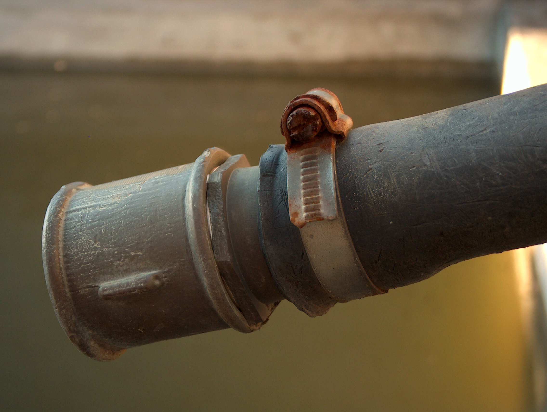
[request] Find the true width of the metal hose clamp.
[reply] Something like 0.5 inches.
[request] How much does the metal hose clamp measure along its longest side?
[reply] About 2.0 inches.
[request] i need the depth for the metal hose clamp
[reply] It's 7.3 inches away.
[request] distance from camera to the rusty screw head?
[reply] Approximately 7.4 inches.
